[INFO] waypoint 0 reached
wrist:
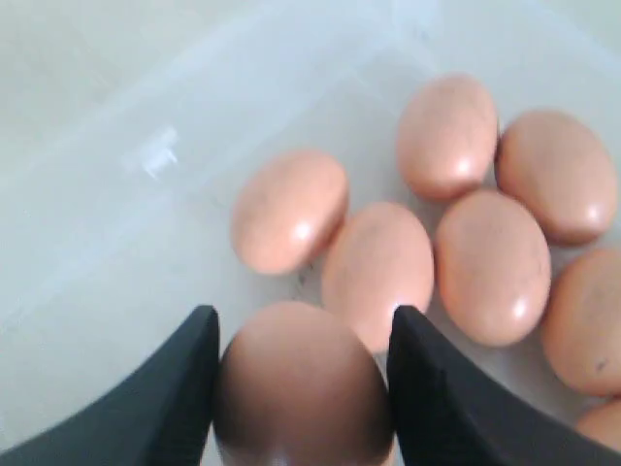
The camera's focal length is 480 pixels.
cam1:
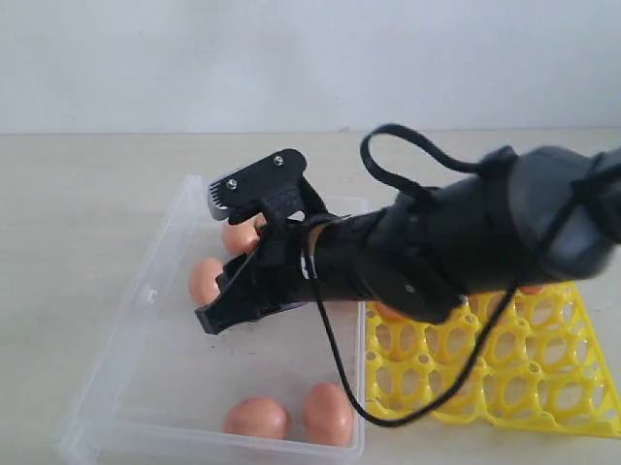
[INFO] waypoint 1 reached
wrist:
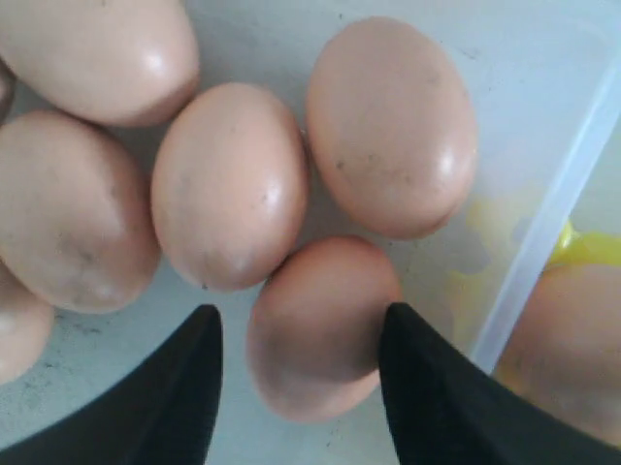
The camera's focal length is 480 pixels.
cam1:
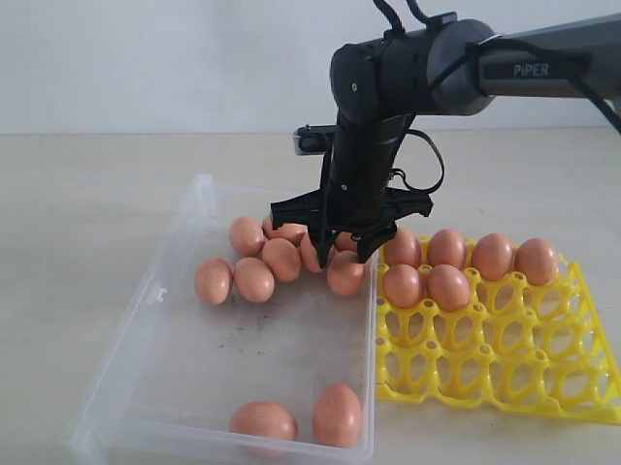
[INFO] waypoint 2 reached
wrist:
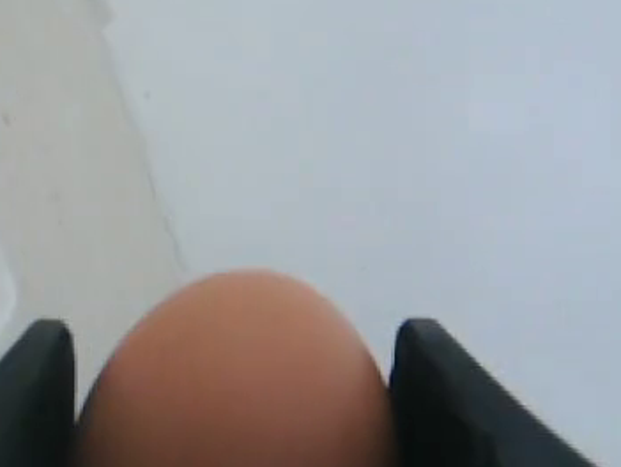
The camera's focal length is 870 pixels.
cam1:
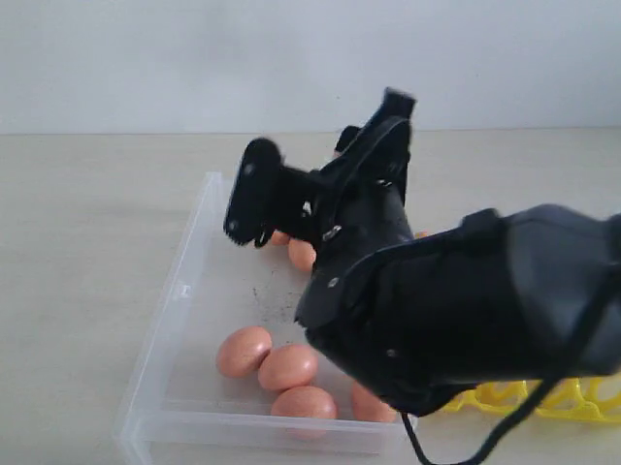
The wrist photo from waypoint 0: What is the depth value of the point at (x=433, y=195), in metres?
0.210
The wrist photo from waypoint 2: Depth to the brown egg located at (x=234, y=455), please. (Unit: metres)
0.096
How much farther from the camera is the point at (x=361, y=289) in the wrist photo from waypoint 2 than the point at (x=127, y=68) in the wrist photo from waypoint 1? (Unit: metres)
0.454
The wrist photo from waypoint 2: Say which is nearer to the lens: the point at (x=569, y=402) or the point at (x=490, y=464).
point at (x=490, y=464)
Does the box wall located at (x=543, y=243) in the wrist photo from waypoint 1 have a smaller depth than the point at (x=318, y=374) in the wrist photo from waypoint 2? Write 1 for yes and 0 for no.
0
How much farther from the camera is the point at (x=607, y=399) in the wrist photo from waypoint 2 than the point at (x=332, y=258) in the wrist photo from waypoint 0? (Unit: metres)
0.374
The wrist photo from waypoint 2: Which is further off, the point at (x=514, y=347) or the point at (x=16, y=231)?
point at (x=514, y=347)
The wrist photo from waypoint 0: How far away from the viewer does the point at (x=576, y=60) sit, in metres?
0.269
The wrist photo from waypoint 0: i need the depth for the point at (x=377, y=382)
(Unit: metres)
0.102
